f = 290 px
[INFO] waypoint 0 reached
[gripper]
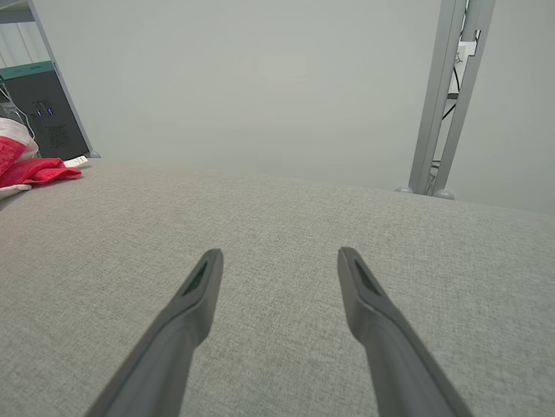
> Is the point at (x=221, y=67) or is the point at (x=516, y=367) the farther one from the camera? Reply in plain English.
Of the point at (x=221, y=67) and the point at (x=516, y=367), the one farther from the camera is the point at (x=221, y=67).
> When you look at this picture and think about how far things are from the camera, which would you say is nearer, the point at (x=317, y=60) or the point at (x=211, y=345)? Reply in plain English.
In the comparison between the point at (x=317, y=60) and the point at (x=211, y=345), the closer to the camera is the point at (x=211, y=345).
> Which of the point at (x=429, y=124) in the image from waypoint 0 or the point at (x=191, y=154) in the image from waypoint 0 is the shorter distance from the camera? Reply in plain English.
Comparing the point at (x=429, y=124) in the image from waypoint 0 with the point at (x=191, y=154) in the image from waypoint 0, the nearer to the camera is the point at (x=429, y=124) in the image from waypoint 0.
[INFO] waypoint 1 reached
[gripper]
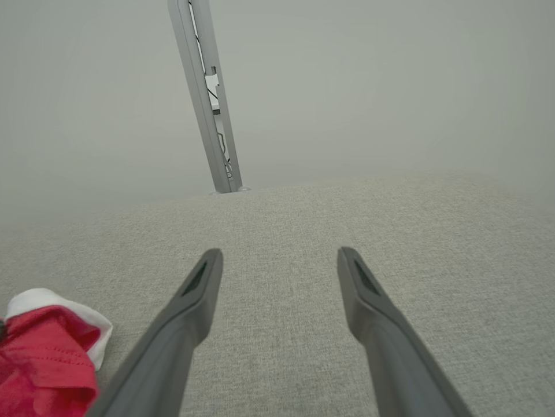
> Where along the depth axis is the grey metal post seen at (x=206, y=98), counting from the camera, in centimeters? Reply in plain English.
Measured from the camera, the grey metal post seen at (x=206, y=98) is 60.8 centimeters away.
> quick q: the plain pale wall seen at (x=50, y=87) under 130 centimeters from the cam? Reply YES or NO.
YES
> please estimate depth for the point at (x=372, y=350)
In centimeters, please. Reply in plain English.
The point at (x=372, y=350) appears at a camera distance of 7.3 centimeters.
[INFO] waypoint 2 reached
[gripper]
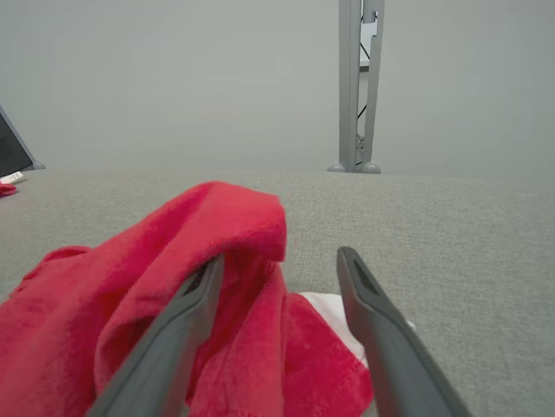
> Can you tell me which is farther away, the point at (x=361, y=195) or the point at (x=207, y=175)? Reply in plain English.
Of the point at (x=361, y=195) and the point at (x=207, y=175), the one farther from the camera is the point at (x=207, y=175).
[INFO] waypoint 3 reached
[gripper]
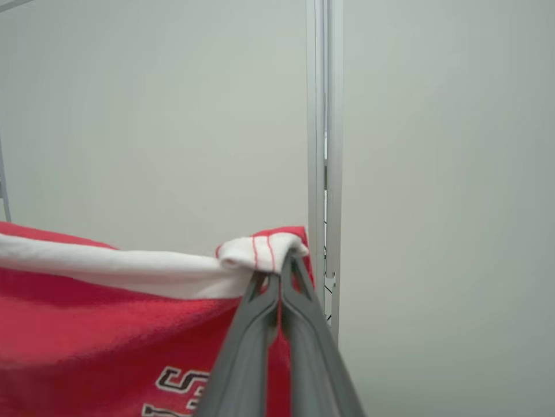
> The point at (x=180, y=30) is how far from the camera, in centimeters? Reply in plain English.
The photo places the point at (x=180, y=30) at a depth of 69.6 centimeters.
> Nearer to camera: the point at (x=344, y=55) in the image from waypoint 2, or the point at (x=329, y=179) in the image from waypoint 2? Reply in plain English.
Comparing how far the point at (x=344, y=55) in the image from waypoint 2 and the point at (x=329, y=179) in the image from waypoint 2 are from the camera, the nearer is the point at (x=329, y=179) in the image from waypoint 2.
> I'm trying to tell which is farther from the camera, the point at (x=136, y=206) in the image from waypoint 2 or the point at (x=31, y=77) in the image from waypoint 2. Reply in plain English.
Of the point at (x=136, y=206) in the image from waypoint 2 and the point at (x=31, y=77) in the image from waypoint 2, the one sitting further away is the point at (x=31, y=77) in the image from waypoint 2.
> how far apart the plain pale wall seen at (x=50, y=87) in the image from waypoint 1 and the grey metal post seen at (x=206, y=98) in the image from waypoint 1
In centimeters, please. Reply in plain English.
The estimated distance from the grey metal post seen at (x=206, y=98) in the image from waypoint 1 to the plain pale wall seen at (x=50, y=87) in the image from waypoint 1 is 30.8 centimeters.
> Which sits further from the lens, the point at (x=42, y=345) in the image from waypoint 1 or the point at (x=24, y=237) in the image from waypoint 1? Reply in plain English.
Between the point at (x=42, y=345) in the image from waypoint 1 and the point at (x=24, y=237) in the image from waypoint 1, the one that lies farther from the camera is the point at (x=24, y=237) in the image from waypoint 1.
